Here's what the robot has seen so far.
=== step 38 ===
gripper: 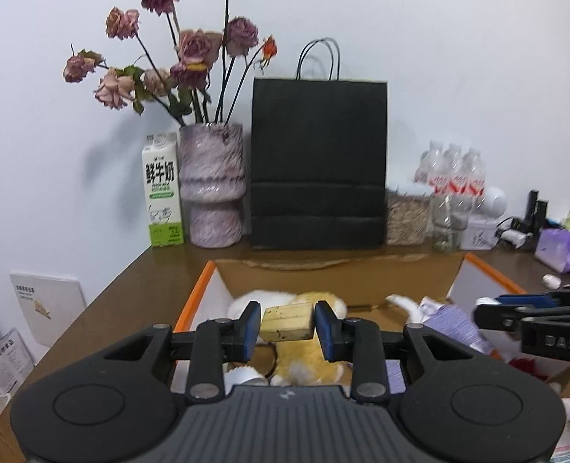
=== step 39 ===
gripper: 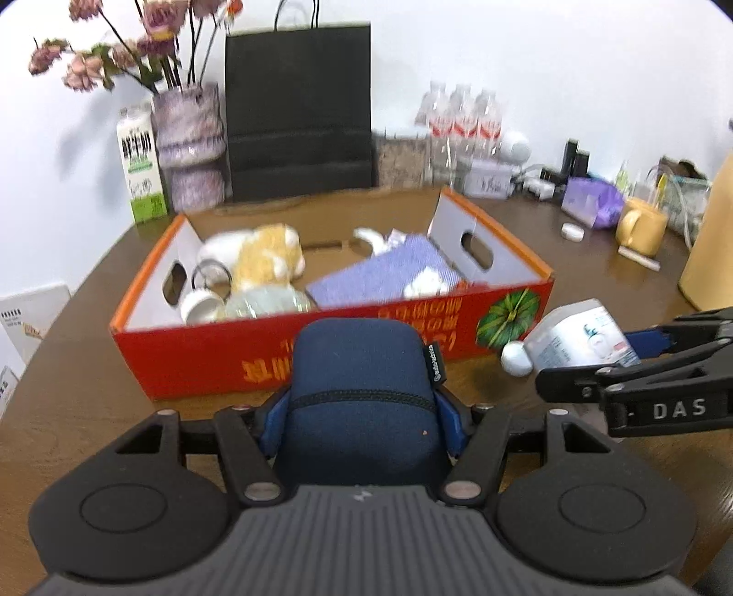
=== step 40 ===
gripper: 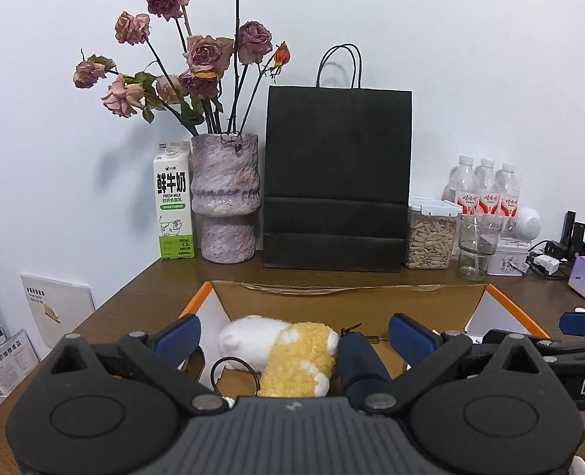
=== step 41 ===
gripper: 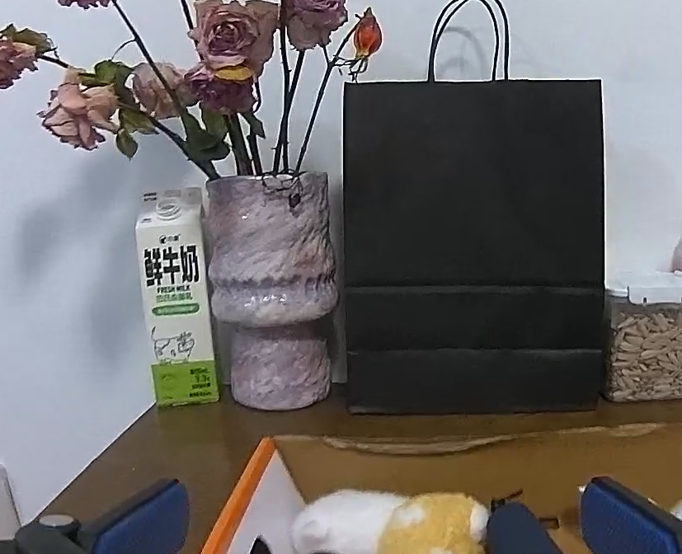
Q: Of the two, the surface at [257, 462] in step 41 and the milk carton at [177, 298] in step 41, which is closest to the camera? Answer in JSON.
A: {"estimate": "surface at [257, 462] in step 41"}
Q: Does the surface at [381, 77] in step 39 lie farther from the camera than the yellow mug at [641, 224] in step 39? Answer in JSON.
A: {"estimate": true}
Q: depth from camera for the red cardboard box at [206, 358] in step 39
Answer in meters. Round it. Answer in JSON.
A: {"estimate_m": 0.21}
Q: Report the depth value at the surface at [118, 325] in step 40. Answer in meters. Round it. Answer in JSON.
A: {"estimate_m": 0.33}
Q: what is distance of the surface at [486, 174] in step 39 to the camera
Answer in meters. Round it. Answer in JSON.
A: {"estimate_m": 0.62}
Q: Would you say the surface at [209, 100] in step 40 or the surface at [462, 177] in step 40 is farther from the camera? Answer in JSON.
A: {"estimate": "surface at [462, 177] in step 40"}
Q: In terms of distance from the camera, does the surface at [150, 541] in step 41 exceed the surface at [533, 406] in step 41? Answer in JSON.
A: {"estimate": false}
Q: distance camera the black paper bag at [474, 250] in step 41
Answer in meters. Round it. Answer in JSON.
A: {"estimate_m": 0.58}
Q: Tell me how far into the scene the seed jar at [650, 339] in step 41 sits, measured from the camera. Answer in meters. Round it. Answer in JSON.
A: {"estimate_m": 0.57}
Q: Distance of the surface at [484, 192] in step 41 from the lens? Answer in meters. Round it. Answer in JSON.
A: {"estimate_m": 0.57}
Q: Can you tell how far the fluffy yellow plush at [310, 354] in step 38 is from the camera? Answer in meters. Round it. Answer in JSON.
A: {"estimate_m": 0.20}
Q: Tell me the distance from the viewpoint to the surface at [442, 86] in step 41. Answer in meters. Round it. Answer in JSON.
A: {"estimate_m": 0.57}
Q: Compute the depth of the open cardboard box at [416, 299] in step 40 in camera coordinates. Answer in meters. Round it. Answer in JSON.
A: {"estimate_m": 0.31}
